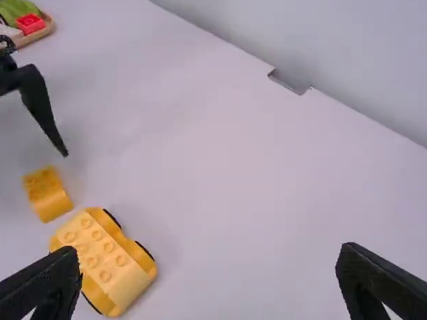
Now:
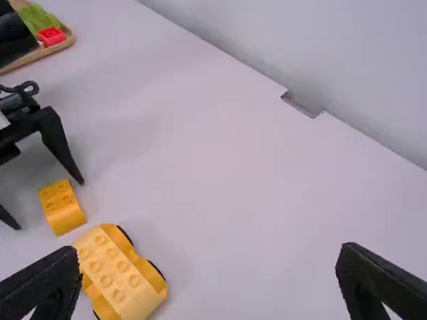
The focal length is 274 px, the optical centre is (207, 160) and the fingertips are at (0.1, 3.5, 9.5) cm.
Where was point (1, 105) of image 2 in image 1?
out of view
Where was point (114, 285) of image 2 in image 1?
[101, 266]
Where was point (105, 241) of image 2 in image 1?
[91, 224]
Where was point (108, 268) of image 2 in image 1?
[95, 250]
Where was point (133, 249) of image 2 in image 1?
[120, 231]
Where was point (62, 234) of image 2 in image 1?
[49, 221]
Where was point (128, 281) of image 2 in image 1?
[115, 262]
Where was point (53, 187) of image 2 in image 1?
[37, 174]
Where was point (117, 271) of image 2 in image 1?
[104, 252]
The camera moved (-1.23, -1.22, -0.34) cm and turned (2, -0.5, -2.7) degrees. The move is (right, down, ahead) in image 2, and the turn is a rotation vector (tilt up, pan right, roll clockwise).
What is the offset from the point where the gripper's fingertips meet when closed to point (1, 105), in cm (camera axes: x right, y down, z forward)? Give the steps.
Same point in image 1: out of view, so can't triangulate
Depth by eye ~ 21.4 cm
Right of the camera ~ -16.4 cm
Down from the camera ~ -4.3 cm
Offset = (right, down, depth) - fingertips = (-16.4, -4.3, 21.4) - (0.1, 3.5, 9.5) = (-16.5, -7.8, 11.9) cm
Between the fingers? no
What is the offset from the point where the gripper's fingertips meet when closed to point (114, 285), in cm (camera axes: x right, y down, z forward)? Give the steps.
Same point in image 1: (101, 266)
Lens distortion: small
With the camera's turn undone = (101, 266) rotated by (-2, 0.5, 2.7) degrees = (97, 272)
Shift in x = 97 - 114 = -17 px
Pixels from centre = 97 - 207 = -110 px
Depth = (focal length * move right - pixels from centre * move ahead) / shift = (274 * (-1.23) - (-110) * (-0.34)) / (-17) = (-337.02 - 37.4) / (-17) = -374.42 / (-17) = 22.0 cm
Right of the camera ~ -7.6 cm
Down from the camera ~ 10.2 cm
Offset = (right, down, depth) - fingertips = (-7.6, 10.2, 22.0) - (0.1, 3.5, 9.5) = (-7.7, 6.7, 12.5) cm
Between the fingers? no
